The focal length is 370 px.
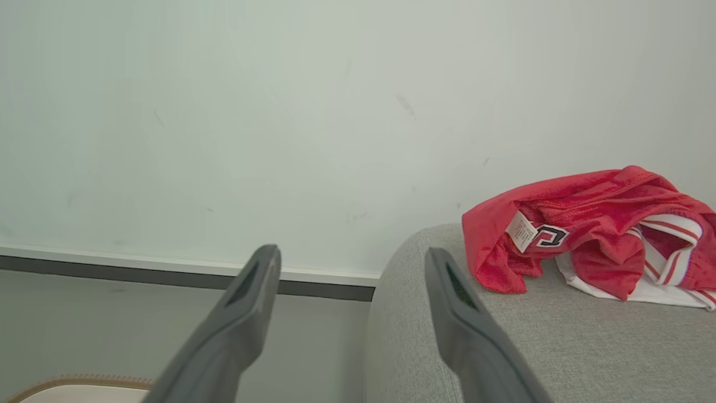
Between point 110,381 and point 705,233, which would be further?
point 110,381

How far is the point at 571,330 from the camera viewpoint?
283 millimetres

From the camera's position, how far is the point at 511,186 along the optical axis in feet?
2.296

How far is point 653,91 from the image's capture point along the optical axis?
618mm

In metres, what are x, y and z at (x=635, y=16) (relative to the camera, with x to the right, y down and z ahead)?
(0.428, -0.287, 0.573)

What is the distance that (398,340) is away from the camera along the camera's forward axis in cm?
35.5

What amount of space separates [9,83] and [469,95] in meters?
0.794

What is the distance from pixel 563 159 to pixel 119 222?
0.876 m

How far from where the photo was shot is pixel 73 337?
65.0 centimetres

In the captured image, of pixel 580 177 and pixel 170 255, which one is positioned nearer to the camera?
pixel 580 177

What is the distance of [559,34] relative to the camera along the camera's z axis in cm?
58.8

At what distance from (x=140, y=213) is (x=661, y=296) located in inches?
32.50

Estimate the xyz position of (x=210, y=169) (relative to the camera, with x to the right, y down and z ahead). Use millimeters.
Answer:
(-278, -59, 691)

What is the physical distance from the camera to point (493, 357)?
69mm

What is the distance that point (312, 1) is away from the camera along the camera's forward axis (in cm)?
57.7

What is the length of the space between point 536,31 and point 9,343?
1.054 meters

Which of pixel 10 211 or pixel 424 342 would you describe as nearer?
pixel 424 342

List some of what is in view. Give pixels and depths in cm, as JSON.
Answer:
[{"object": "small white label", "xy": [521, 231], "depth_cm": 32.0}]
